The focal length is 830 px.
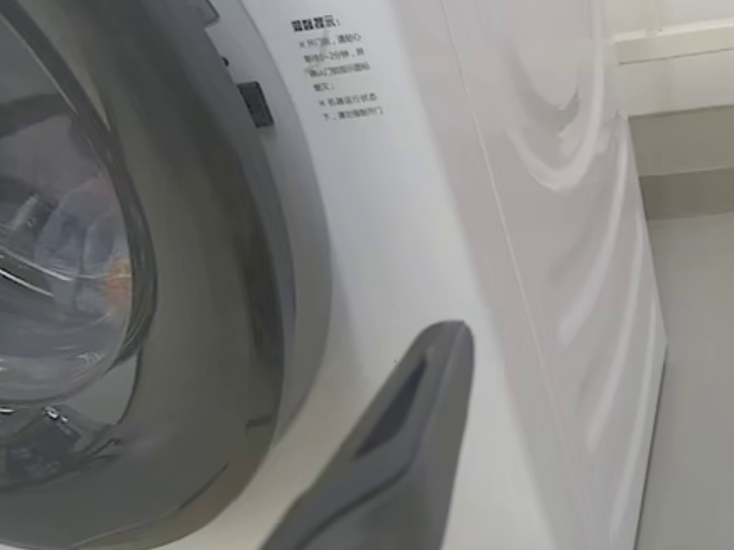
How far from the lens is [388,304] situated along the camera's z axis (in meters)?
0.445

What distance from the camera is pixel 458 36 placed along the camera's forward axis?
1.375ft

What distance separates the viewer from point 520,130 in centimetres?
49.5

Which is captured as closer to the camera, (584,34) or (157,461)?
(157,461)

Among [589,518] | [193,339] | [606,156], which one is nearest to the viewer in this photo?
[193,339]

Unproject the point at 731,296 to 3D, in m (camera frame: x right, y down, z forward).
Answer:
(0.452, 0.026, 0.979)

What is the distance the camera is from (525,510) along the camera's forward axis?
48.8 centimetres

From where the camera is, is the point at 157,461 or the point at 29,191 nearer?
the point at 157,461

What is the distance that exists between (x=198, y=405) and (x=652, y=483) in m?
0.475

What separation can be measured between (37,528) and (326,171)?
0.319m

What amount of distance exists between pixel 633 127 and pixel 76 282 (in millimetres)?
980

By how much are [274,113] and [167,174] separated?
67 millimetres

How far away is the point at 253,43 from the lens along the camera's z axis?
1.343 feet

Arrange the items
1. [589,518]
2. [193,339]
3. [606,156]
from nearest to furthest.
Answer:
[193,339]
[589,518]
[606,156]

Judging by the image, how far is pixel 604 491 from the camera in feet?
1.992

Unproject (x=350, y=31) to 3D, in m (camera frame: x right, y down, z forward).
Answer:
(-0.007, -0.106, 0.376)

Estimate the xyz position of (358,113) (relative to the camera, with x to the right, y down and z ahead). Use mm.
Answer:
(-3, -74, 394)

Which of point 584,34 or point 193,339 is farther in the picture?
point 584,34

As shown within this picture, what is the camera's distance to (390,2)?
363mm

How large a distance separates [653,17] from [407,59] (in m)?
1.001

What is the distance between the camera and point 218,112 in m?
0.373

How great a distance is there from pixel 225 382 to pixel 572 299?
244mm

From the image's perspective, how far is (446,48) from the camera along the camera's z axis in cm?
40.7
